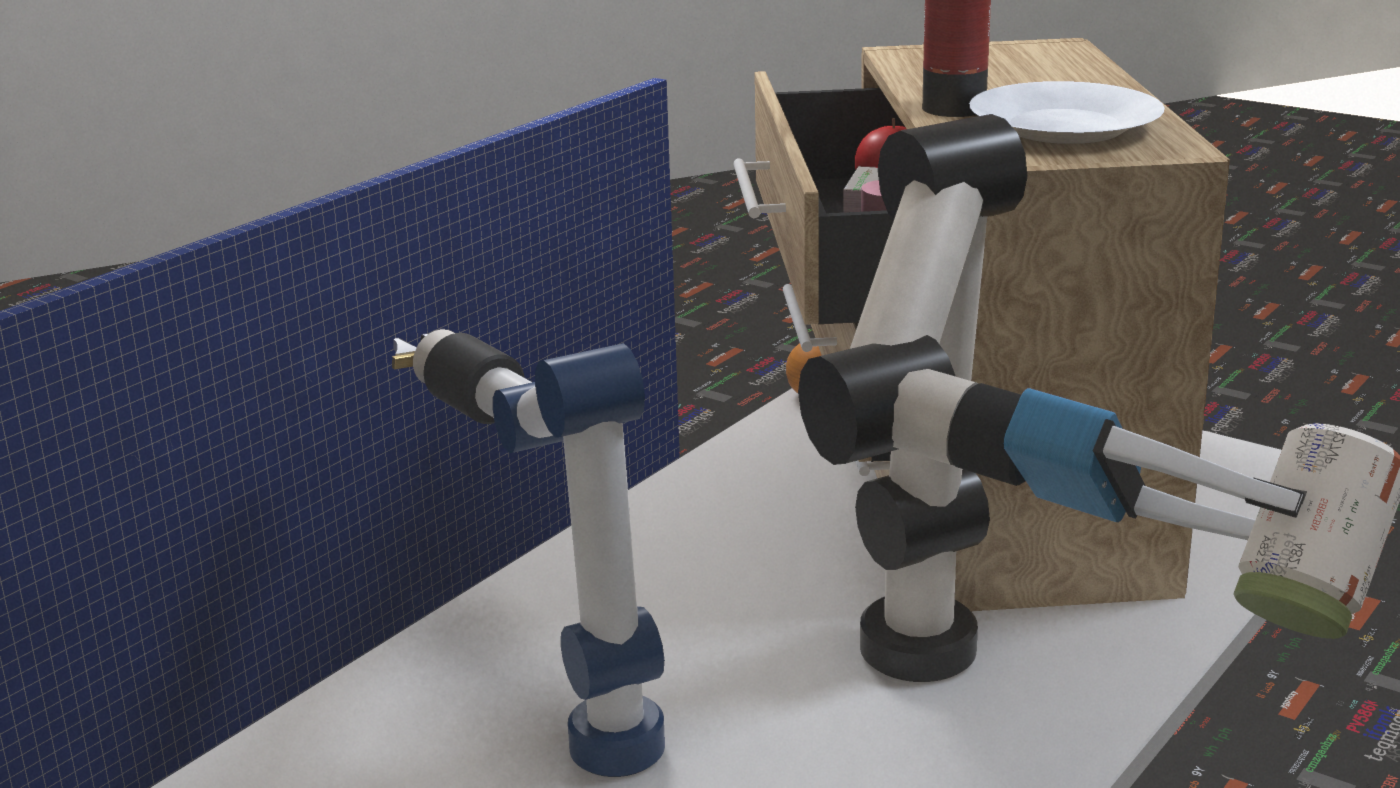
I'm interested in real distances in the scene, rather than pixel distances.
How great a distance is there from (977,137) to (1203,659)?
21.14 inches

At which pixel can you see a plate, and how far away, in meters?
[1068, 110], 1.640 meters

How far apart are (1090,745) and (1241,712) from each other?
5.093ft

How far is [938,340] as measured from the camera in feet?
4.25

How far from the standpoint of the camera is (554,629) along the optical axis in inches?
65.01

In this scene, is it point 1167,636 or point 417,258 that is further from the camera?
point 417,258

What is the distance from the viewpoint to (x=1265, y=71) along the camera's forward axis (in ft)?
20.90

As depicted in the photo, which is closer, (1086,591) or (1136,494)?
(1136,494)

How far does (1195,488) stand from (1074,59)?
1.582ft

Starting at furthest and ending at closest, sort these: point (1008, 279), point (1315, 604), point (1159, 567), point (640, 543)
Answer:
point (640, 543) → point (1159, 567) → point (1008, 279) → point (1315, 604)

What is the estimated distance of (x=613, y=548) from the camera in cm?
138.0

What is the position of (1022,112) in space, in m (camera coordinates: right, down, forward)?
(0.297, -0.259, 1.636)

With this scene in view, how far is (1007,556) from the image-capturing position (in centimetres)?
163.9

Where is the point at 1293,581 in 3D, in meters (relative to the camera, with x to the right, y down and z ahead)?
(0.362, 0.114, 1.082)

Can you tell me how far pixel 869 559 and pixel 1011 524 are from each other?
7.08 inches

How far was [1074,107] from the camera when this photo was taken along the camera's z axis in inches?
64.76

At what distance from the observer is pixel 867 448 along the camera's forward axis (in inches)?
48.88

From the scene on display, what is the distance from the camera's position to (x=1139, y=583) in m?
1.66
